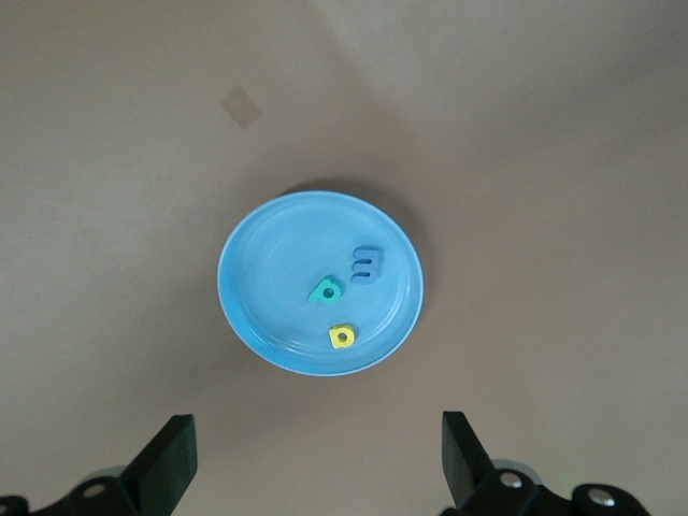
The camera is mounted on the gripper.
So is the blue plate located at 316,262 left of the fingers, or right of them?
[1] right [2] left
[2] left
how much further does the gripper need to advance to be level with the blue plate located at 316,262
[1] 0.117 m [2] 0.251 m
[2] 0.251 m
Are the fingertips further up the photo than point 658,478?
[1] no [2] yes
[2] yes
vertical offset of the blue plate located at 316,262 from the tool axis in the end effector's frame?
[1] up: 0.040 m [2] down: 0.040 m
[1] up: 0.040 m
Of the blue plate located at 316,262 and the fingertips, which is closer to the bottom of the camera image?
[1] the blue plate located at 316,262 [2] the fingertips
[2] the fingertips
